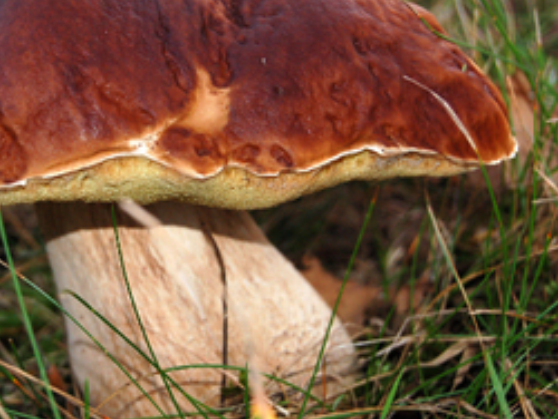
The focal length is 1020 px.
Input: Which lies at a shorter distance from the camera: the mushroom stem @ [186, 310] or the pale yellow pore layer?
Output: the pale yellow pore layer
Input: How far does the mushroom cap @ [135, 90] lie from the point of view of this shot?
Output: around 8.6 inches
